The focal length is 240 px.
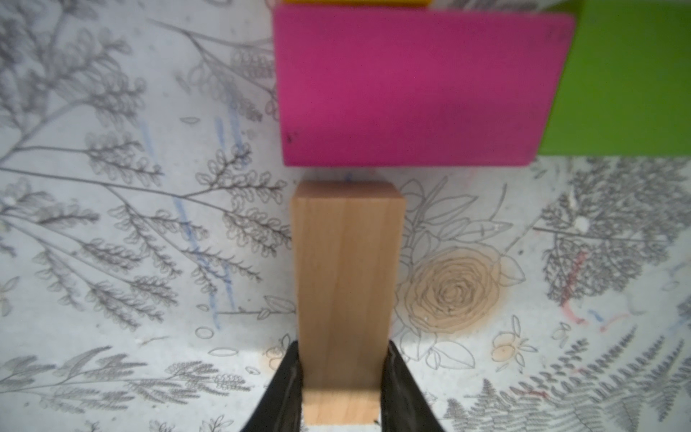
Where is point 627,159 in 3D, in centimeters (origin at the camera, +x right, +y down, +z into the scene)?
(9.0, -1.6, 7.6)

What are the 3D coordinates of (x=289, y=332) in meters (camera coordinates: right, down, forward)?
(-0.021, 0.043, 0.095)

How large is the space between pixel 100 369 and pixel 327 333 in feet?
0.316

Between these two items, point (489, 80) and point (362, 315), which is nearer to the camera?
point (489, 80)

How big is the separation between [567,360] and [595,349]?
13 millimetres

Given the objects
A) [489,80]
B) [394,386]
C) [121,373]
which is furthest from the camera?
[121,373]

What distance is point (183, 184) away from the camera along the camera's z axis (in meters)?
0.070

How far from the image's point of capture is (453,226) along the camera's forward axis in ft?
0.266

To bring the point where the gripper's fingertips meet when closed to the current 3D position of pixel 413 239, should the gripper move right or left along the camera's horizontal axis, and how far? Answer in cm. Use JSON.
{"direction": "right", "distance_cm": 2.3}

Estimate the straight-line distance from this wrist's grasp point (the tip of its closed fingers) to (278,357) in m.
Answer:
0.028

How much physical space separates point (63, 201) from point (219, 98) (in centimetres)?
5.6

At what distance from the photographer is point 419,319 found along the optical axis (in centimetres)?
9.6

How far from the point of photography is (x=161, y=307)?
86mm

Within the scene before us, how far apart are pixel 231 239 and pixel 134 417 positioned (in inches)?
4.01

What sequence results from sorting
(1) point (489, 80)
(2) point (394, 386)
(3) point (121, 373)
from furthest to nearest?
(3) point (121, 373) → (2) point (394, 386) → (1) point (489, 80)

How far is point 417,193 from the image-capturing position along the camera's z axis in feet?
0.249

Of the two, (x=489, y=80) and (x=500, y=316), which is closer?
(x=489, y=80)

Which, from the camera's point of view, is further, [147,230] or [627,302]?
[627,302]

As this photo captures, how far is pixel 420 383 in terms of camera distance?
0.369 ft

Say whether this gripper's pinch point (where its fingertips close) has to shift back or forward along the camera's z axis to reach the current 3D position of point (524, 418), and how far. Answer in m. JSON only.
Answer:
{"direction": "forward", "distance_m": 0.034}

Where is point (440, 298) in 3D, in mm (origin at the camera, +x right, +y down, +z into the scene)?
(38, 29, 93)

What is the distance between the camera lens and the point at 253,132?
0.066 m

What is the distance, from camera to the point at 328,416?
92 mm

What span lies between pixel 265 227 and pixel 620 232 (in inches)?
4.88

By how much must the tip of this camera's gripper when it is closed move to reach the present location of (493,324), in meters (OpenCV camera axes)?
(0.062, -0.009, 0.005)

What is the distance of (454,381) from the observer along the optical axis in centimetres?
11.3

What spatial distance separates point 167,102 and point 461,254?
99 mm
